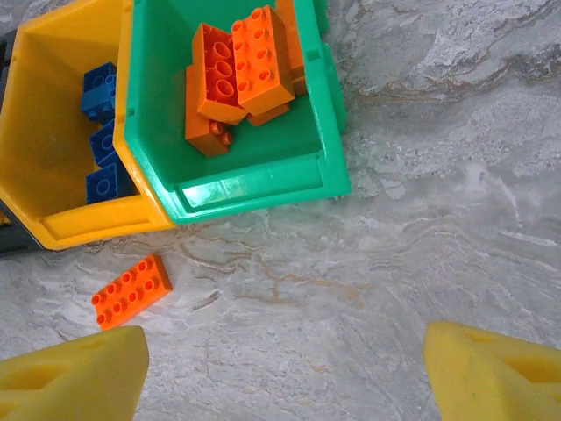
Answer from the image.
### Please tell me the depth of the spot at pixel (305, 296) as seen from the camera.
~21.9 centimeters

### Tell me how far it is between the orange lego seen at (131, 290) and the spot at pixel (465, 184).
~23.7 centimeters

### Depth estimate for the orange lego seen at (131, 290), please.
~25.2 centimeters

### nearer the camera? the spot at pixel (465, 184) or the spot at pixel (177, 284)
the spot at pixel (465, 184)

